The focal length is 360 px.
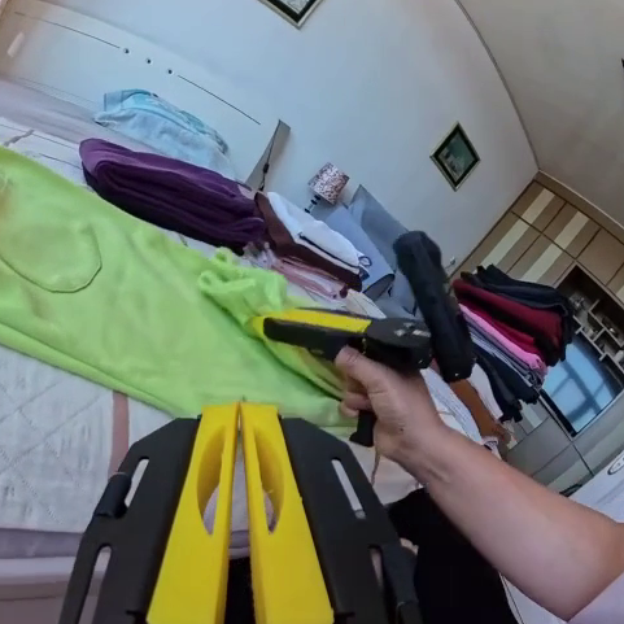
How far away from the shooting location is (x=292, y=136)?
281.8 centimetres

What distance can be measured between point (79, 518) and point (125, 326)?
18.4 centimetres

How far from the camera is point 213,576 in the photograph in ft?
0.185

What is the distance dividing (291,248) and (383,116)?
108.77 inches

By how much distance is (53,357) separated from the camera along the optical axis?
23.3 centimetres

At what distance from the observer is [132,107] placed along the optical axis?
174.1 cm

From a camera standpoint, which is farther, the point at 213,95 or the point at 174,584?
the point at 213,95

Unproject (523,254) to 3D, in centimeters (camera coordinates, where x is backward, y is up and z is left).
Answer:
(-438.2, 84.4, -269.0)

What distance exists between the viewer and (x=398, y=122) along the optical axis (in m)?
3.170

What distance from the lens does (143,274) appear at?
410 mm

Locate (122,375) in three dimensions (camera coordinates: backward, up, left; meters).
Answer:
(-0.272, -0.048, 0.157)

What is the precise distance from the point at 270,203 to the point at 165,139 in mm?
1265

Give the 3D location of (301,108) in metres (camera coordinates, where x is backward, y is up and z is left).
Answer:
(-2.708, 1.595, 0.009)

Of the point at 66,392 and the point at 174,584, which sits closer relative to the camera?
the point at 174,584

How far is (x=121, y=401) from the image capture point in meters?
0.261

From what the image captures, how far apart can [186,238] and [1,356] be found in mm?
546

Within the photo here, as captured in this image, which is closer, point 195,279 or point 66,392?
point 66,392

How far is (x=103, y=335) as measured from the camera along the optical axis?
0.944 ft

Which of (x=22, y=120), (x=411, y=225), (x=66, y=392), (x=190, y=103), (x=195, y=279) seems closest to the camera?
(x=66, y=392)

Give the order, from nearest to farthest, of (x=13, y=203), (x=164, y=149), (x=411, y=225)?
(x=13, y=203), (x=164, y=149), (x=411, y=225)

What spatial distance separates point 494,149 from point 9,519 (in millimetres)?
4845

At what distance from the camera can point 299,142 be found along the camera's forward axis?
112.96 inches

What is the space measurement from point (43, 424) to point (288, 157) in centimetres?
301.1
